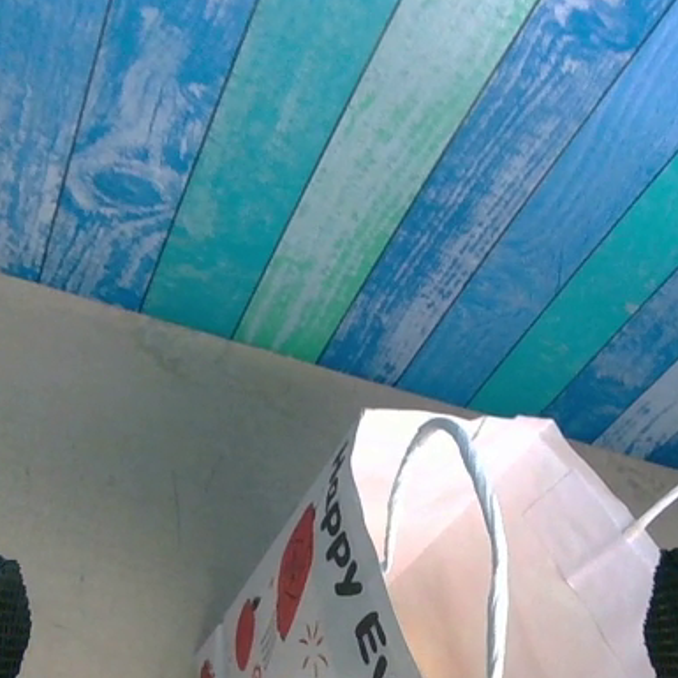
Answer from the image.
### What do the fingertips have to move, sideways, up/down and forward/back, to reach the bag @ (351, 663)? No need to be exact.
6 mm right, 137 mm down and 97 mm forward, gripper frame.

